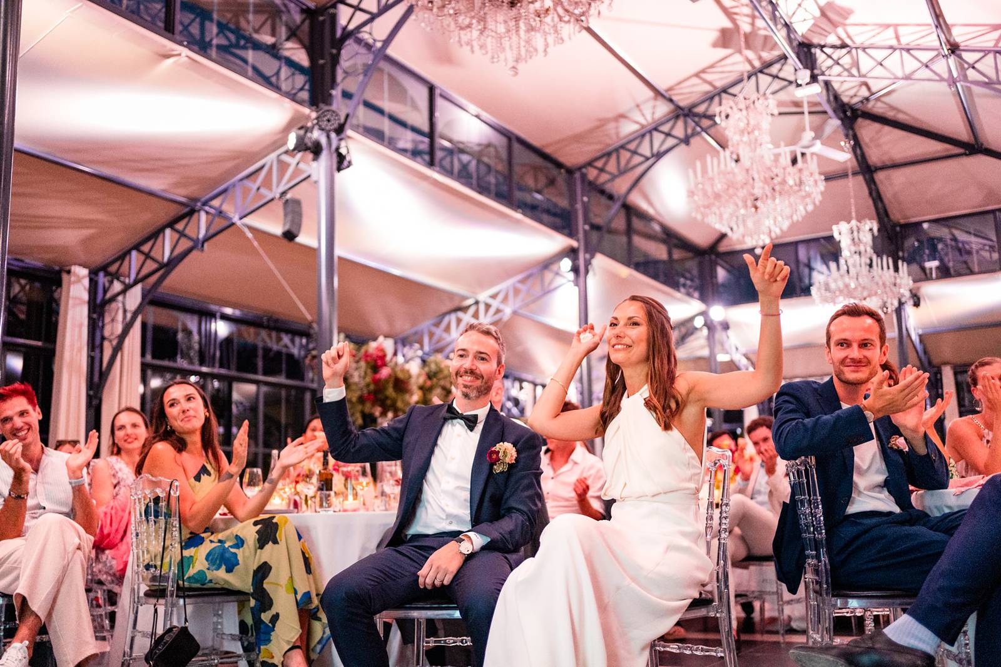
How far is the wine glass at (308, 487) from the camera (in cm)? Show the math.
Opposite edges: (307, 469), (305, 511)
Physical span ~ 21.0 cm
Span in pixels = sqrt((307 - 305)**2 + (511 - 469)**2) = 42 px
Focal length ~ 920 px
Distance = focal length * physical span / span in pixels = 920 * 21.0 / 42 = 460.0 cm
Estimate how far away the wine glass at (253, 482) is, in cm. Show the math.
Opposite edges: (252, 467), (252, 496)
Physical span ~ 14.1 cm
Span in pixels = 496 - 467 = 29 px
Distance = focal length * physical span / span in pixels = 920 * 14.1 / 29 = 447.3 cm
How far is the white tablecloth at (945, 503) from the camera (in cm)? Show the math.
Opposite edges: (912, 497), (977, 493)
Physical span ~ 22.3 cm
Span in pixels = sqrt((977 - 912)**2 + (497 - 493)**2) = 65 px
Distance = focal length * physical span / span in pixels = 920 * 22.3 / 65 = 315.6 cm
